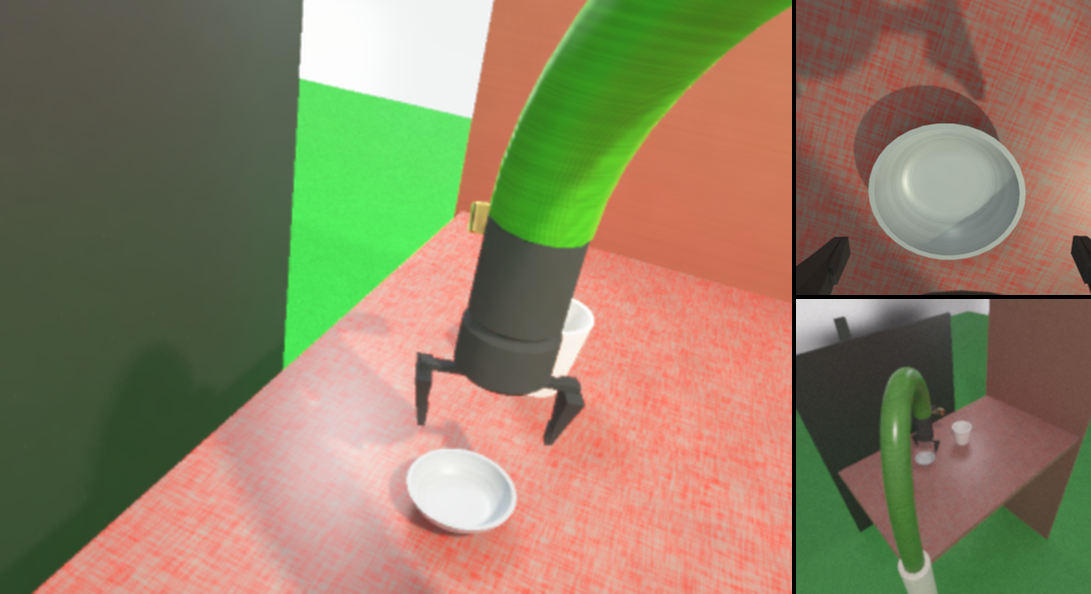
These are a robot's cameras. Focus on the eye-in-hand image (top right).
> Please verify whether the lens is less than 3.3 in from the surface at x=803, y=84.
No
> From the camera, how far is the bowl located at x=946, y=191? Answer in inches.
7.9 in
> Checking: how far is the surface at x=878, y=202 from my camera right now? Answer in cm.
18.8 cm
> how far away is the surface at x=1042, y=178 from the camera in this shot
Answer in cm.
19.7 cm
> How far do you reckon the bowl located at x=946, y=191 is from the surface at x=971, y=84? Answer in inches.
2.4 in
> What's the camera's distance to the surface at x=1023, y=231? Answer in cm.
21.2 cm
